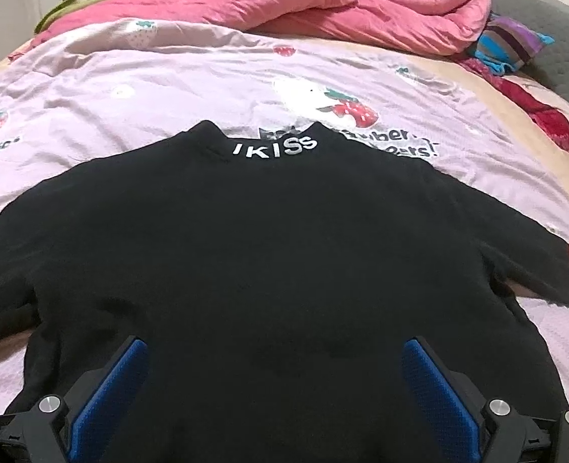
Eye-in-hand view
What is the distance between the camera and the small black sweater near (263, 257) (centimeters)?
Roughly 22.6 centimeters.

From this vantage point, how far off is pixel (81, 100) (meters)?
Its depth is about 0.342 meters.

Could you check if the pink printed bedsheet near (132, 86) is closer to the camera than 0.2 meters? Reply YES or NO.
NO.

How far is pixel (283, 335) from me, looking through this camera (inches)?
That's 7.4 inches.

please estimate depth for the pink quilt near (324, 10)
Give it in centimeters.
The camera is 75.3 centimeters from the pink quilt near (324, 10).

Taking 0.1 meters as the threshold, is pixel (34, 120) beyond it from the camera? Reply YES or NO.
YES.

